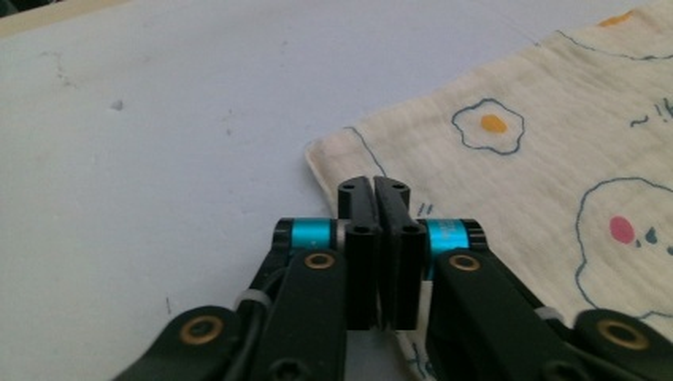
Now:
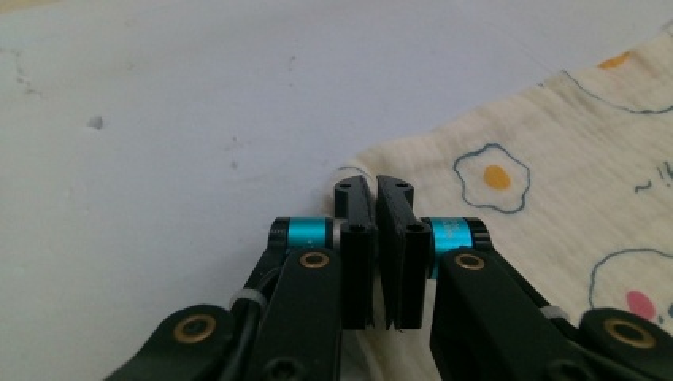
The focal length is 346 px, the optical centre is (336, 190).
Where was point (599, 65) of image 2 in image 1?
[598, 24]
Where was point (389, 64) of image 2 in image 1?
[385, 37]
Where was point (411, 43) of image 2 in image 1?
[408, 17]
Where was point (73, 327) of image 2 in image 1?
[102, 264]
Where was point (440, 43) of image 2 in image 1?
[436, 15]
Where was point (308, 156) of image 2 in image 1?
[306, 120]
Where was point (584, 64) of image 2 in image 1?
[585, 22]
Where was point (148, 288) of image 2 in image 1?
[163, 232]
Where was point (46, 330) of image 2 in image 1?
[81, 266]
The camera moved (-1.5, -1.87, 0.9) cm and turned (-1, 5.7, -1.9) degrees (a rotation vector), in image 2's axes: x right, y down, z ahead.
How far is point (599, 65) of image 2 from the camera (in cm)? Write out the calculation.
Same point in image 1: (598, 24)
Lens distortion: small
Without the rotation = (598, 24) rotated by (1, -5.7, 1.9) degrees = (554, 36)
Parallax in x = 554 - 599 = -45 px
Pixels from centre = 554 - 336 = 218 px
Depth = (focal length * move right - pixels from centre * move ahead) / parallax = (346 * (-1.5) - 218 * 0.9) / (-45) = (-519 - 196.2) / (-45) = -715.2 / (-45) = 15.9 cm
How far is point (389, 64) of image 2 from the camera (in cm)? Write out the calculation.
Same point in image 1: (385, 37)
Lens distortion: small
Without the rotation = (385, 37) rotated by (1, -5.7, 1.9) degrees = (356, 32)
Parallax in x = 356 - 389 = -33 px
Pixels from centre = 356 - 336 = 20 px
Depth = (focal length * move right - pixels from centre * move ahead) / parallax = (346 * (-1.5) - 20 * 0.9) / (-33) = (-519 - 18) / (-33) = -537 / (-33) = 16.3 cm
